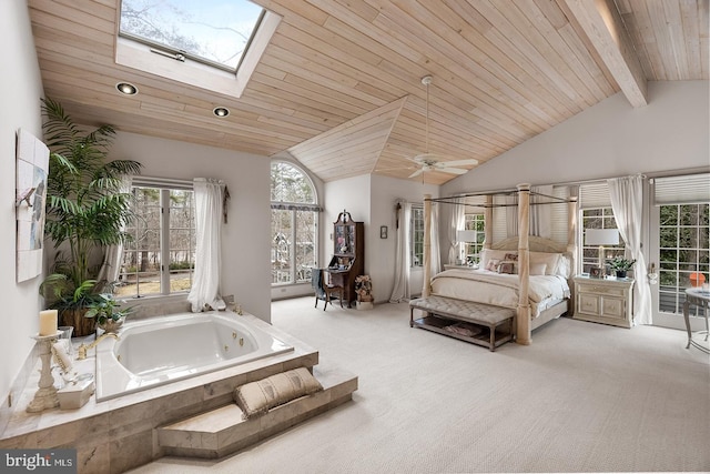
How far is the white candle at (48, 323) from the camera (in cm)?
193.1
